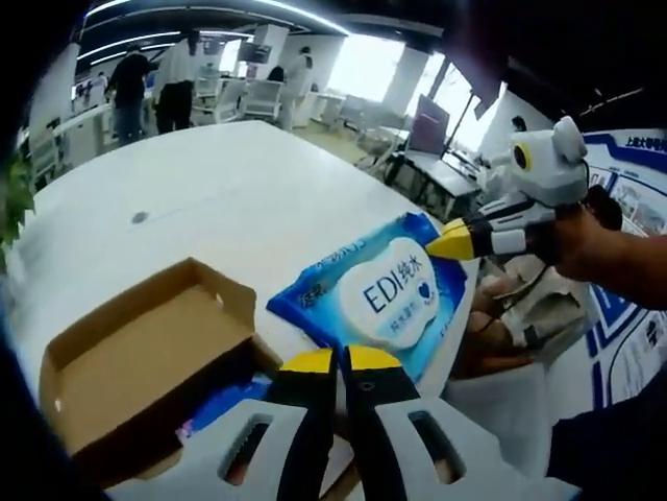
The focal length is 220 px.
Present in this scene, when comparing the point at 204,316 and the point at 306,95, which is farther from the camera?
the point at 306,95

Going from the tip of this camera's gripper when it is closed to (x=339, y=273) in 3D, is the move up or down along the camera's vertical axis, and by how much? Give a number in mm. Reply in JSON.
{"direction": "up", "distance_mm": 35}

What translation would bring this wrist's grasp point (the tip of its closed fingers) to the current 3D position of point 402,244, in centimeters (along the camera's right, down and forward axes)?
(5.5, -5.4, 6.0)

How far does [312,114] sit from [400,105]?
186.2cm

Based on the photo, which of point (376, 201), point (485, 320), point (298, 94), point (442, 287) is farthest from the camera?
point (298, 94)

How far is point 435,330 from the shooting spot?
0.164 meters

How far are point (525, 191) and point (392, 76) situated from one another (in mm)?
5011

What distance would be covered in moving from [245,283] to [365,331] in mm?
238

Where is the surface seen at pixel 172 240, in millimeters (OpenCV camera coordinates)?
(-299, -15, 304)

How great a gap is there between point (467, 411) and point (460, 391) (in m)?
0.040

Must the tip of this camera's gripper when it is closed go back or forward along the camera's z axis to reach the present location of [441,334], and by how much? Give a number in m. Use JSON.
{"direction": "forward", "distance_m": 0.042}

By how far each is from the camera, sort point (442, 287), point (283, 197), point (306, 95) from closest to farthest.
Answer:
point (442, 287) < point (283, 197) < point (306, 95)

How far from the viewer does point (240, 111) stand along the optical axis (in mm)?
2052

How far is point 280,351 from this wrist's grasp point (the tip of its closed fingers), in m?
0.166

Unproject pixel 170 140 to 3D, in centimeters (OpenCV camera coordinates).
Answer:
(-65.6, -41.5, 57.1)

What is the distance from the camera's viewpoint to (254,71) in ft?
8.125

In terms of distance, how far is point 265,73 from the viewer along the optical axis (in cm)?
265.9

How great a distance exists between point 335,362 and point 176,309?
22.7 cm

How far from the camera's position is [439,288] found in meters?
0.188

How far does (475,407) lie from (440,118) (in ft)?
3.222

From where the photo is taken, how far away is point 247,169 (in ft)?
1.792

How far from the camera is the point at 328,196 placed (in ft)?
1.829

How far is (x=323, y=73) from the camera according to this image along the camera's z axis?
3703 mm

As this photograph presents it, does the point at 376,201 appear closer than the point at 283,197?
No

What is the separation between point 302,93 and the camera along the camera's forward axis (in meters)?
2.761

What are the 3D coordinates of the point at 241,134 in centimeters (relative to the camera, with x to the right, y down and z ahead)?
(-41.2, -46.9, 74.5)

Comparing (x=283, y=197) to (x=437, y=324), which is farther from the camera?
(x=283, y=197)
